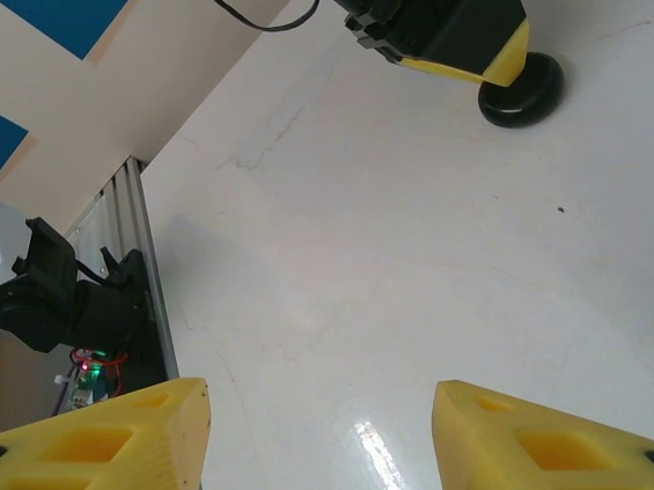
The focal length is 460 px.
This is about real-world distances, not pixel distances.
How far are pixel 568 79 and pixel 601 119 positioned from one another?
38mm

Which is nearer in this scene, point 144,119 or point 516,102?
point 516,102

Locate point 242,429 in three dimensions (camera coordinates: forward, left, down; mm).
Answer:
(319, 60, 130)

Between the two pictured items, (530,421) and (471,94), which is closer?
(530,421)

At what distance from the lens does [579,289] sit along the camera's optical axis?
225 millimetres

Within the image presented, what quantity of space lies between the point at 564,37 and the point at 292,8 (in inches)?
14.01

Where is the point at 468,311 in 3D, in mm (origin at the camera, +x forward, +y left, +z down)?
(255, -78, 37)

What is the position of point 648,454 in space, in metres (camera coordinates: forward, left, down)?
(0.064, -0.044, 0.029)

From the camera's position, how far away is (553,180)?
0.838 feet

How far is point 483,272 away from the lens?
0.849ft

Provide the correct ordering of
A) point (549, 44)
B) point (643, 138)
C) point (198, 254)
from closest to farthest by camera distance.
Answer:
1. point (643, 138)
2. point (549, 44)
3. point (198, 254)

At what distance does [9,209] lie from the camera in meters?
0.357

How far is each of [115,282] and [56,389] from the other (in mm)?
154

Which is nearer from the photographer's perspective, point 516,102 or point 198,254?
point 516,102

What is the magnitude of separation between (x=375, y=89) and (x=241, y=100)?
8.07 inches

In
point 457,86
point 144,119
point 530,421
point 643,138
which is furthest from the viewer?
point 144,119

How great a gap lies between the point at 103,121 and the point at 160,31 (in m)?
0.146

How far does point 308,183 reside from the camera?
38.6 cm

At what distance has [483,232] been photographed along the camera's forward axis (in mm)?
269

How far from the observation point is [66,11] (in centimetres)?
52.1

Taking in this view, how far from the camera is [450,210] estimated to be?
28.9 centimetres

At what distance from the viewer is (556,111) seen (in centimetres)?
27.1

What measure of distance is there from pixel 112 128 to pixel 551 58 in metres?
0.567
